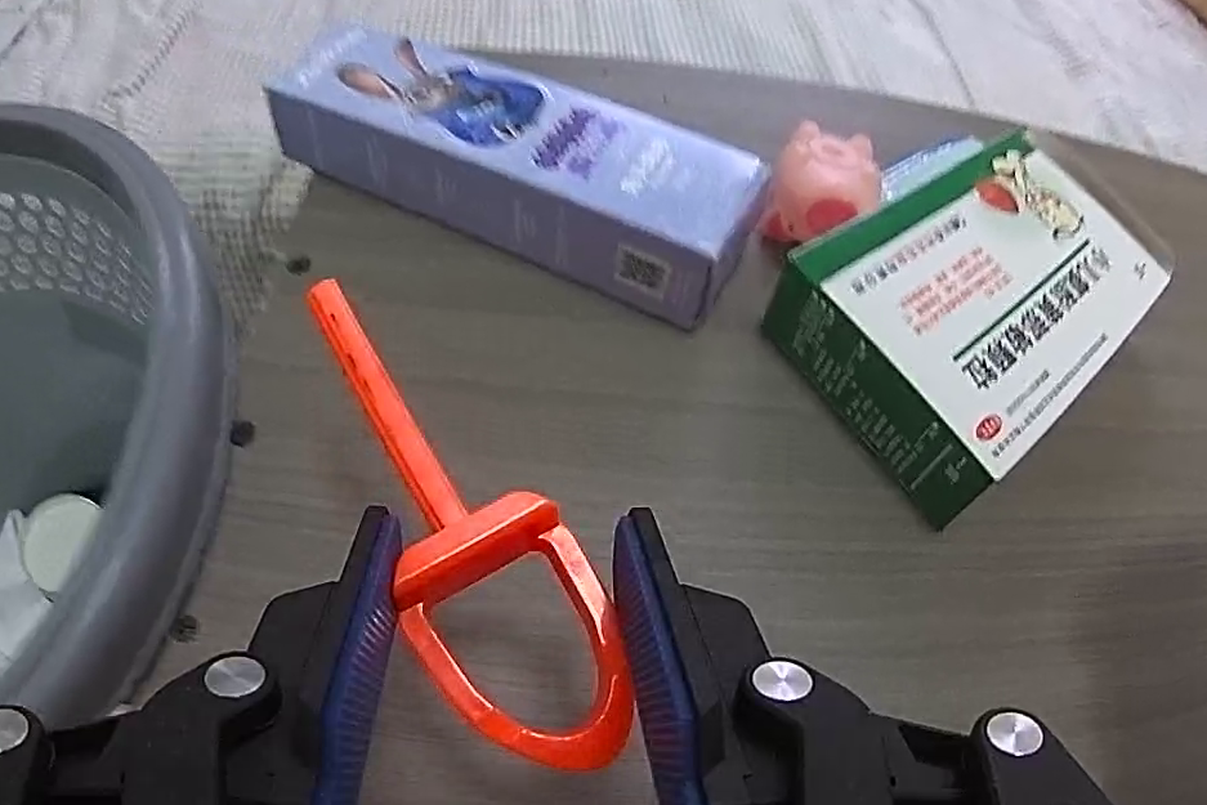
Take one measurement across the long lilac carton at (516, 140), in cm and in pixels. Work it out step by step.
Actual size: about 5.3 cm
Opposite edges: (476, 238), (542, 78)
Apparent size = sqrt((542 - 476)^2 + (238 - 78)^2) = 173 px
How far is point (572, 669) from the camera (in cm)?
16.3
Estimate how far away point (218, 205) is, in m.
0.402
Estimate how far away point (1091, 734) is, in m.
0.141
